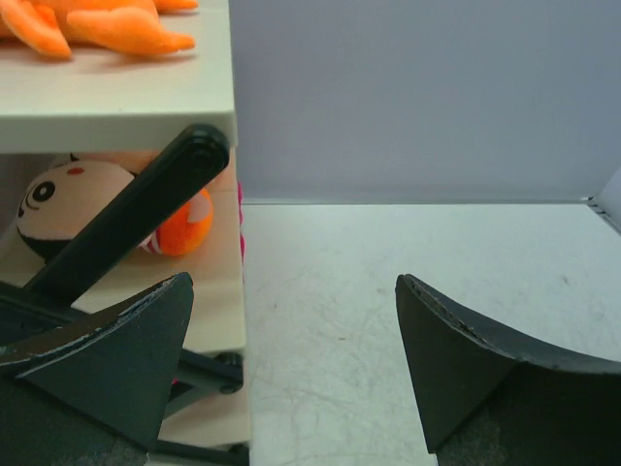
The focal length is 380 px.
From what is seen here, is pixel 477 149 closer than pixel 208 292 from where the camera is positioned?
No

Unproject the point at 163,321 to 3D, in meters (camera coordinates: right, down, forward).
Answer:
(-0.045, 0.026, 0.119)

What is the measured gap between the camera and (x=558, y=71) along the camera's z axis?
29.88 inches

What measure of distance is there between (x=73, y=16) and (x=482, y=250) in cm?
77.3

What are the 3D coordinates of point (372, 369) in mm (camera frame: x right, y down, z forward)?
(95, 197, 568)

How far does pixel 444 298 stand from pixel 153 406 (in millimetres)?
93

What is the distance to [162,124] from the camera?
18.5cm

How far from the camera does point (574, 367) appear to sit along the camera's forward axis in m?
0.061

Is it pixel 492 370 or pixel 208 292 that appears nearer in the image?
pixel 492 370

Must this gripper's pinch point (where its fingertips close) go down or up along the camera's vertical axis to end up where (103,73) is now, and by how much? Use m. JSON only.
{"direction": "up", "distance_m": 0.110}

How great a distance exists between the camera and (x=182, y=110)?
184 mm

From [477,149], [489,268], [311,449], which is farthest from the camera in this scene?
[477,149]

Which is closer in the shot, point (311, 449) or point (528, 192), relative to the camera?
point (311, 449)

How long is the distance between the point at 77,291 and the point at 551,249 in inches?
34.65

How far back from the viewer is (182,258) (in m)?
0.383

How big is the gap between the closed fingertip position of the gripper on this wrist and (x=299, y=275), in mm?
549

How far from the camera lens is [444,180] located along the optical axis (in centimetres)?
92.0

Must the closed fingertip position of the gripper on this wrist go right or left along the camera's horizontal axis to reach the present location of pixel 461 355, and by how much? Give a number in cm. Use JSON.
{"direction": "right", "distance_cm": 4.0}

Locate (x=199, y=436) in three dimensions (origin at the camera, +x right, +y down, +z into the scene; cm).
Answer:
(-13.0, 23.7, 45.1)

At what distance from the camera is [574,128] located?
859 millimetres

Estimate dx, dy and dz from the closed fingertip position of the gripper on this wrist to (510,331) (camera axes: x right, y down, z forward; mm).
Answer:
(53, 5, -60)

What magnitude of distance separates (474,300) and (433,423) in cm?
64.0

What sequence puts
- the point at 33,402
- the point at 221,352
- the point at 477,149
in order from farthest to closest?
1. the point at 477,149
2. the point at 221,352
3. the point at 33,402

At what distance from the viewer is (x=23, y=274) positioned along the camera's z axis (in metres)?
0.345

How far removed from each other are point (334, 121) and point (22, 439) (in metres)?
0.773

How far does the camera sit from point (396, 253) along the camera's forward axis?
761mm

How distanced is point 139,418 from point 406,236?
745 millimetres
